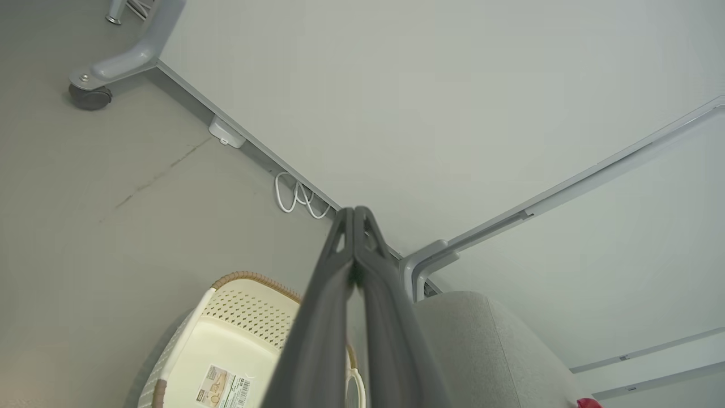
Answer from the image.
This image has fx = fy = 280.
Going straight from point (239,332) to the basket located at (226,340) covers 2.4 cm.
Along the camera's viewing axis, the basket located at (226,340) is 48.5 cm out.
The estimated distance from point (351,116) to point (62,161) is 56.0 cm.
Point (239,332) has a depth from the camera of 50.1 cm.
